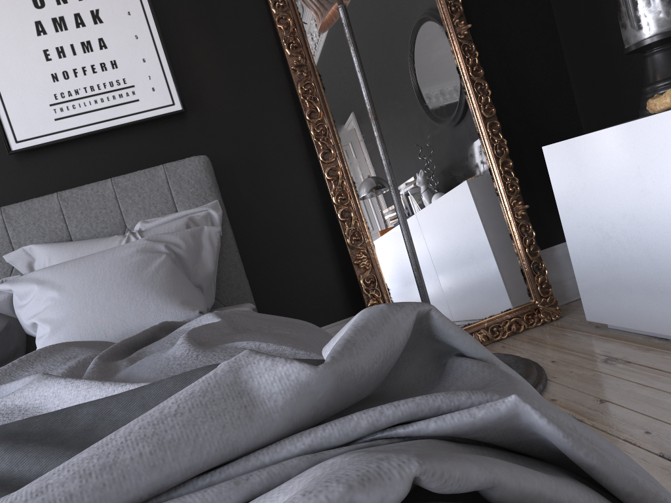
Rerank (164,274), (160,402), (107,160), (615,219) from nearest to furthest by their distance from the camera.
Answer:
(160,402), (164,274), (615,219), (107,160)

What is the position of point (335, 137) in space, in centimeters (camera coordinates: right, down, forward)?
(0, -61, 282)

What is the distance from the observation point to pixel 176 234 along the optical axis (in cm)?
226

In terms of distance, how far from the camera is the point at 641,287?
2.32 meters

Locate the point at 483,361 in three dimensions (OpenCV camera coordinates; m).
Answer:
(0.18, 0.12, 0.72)

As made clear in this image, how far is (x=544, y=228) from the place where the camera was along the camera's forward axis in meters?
3.26

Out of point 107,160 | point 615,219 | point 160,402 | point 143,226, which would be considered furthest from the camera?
point 107,160

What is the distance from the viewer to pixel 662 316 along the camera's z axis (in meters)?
2.26

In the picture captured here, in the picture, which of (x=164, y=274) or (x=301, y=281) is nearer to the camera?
(x=164, y=274)

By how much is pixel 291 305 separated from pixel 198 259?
740 millimetres

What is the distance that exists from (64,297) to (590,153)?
81.6 inches

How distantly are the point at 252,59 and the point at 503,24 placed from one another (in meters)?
1.40

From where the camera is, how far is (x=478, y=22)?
3132 mm

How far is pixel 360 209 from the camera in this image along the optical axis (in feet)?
9.30

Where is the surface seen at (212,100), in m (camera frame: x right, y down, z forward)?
(-0.59, -0.78, 2.80)

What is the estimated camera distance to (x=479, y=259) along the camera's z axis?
2973 millimetres

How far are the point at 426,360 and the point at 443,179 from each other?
2.29 m

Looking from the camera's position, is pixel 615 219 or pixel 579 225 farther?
pixel 579 225

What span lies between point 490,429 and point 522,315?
2.58 meters

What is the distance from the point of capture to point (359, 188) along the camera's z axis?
2853mm

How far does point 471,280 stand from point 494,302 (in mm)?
169

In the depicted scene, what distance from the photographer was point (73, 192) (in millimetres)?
2519

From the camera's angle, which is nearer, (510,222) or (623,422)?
(623,422)
